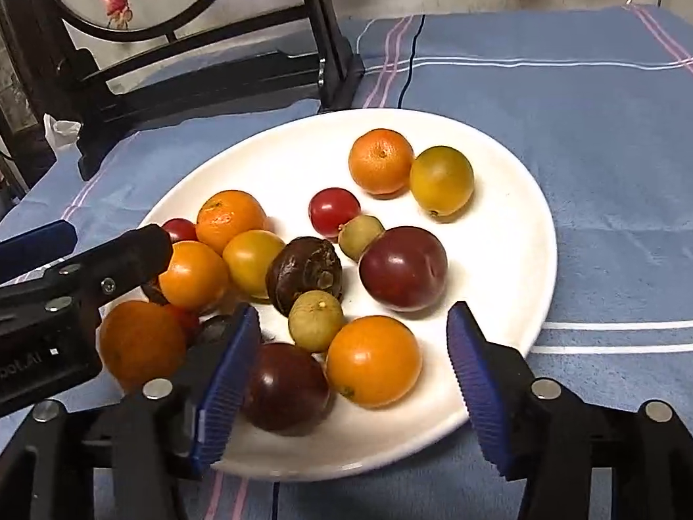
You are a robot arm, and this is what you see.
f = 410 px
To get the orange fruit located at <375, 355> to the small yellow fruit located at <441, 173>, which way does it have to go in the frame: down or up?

Up

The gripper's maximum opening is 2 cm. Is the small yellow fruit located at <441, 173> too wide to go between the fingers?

Yes

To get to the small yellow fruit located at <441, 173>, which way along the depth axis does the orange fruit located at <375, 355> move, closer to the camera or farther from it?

Farther

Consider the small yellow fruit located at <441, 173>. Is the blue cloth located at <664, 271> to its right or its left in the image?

Right

